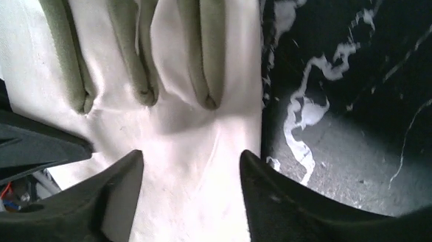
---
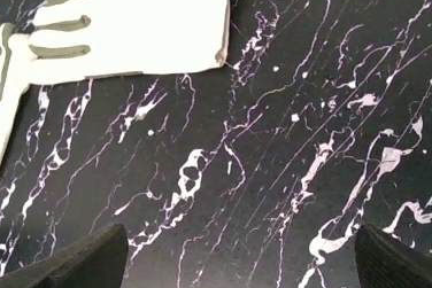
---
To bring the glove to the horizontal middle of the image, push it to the right.
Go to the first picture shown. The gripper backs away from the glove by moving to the right.
